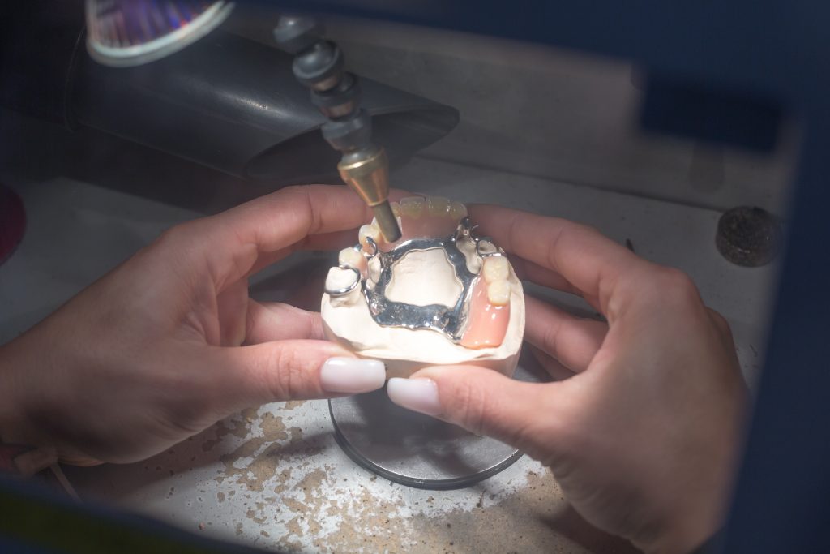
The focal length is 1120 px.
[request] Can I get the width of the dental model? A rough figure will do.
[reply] 7 centimeters
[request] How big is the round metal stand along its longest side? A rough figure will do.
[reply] 7 centimeters
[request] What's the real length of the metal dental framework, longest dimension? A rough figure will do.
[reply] 6 centimeters
